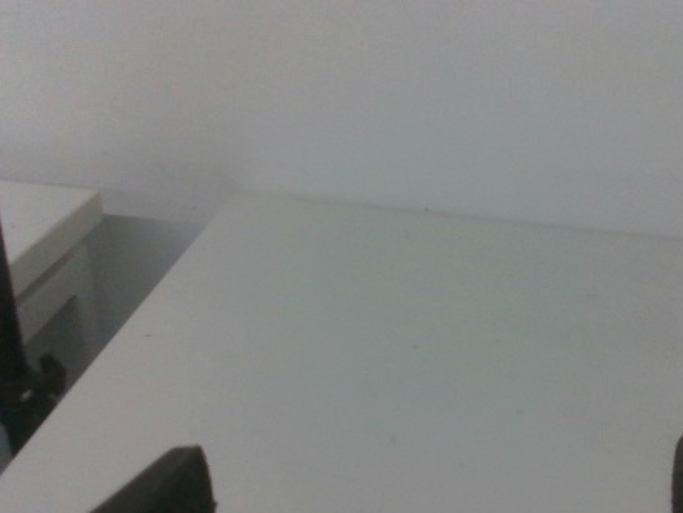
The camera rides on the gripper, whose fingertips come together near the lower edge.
Distance of the black pole from the gripper fingertips (m)?
Answer: About 0.418 m.
